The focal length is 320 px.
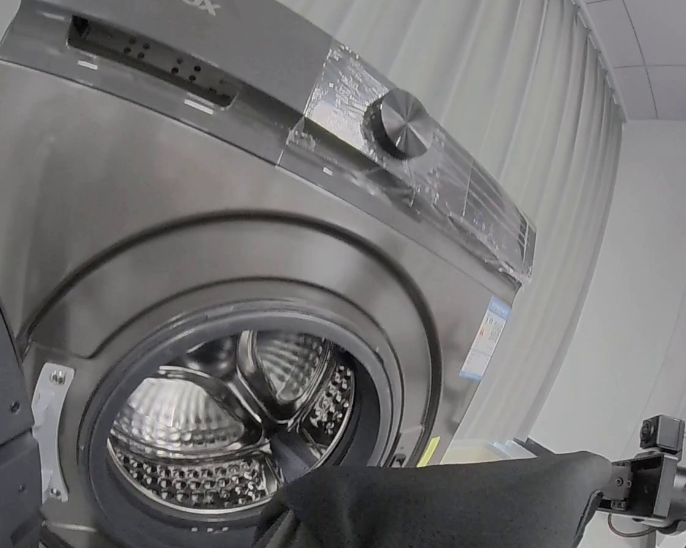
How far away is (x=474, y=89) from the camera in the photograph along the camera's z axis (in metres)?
1.07

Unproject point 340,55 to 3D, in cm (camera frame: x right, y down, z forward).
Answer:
(-0.1, -18.5, 24.3)

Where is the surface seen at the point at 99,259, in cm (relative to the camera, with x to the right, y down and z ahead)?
(-16.4, -1.4, 18.3)

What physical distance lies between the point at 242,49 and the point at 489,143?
1.21 m

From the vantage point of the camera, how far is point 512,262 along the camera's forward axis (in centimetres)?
39.7

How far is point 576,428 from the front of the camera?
5.906ft

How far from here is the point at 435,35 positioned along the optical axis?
0.94 m

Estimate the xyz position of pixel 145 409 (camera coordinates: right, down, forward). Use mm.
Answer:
(-348, 232, 469)

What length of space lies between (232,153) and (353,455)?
371 mm

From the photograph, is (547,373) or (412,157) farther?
(547,373)

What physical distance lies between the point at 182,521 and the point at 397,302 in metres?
0.37

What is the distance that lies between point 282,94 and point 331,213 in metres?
0.10

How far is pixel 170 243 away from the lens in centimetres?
20.8

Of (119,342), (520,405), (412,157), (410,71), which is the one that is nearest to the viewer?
(119,342)

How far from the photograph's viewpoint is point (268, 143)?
0.728 ft

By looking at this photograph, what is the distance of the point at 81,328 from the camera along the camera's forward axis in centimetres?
18.5

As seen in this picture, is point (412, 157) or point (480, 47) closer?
point (412, 157)

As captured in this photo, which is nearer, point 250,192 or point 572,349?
point 250,192

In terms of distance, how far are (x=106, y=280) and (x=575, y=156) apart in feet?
7.07

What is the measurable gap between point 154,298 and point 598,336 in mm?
2609

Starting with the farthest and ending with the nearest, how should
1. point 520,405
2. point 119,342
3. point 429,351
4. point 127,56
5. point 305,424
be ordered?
point 520,405 > point 305,424 > point 429,351 > point 119,342 > point 127,56

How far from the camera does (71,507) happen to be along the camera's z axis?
18.2 centimetres

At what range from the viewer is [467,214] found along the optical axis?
1.098ft
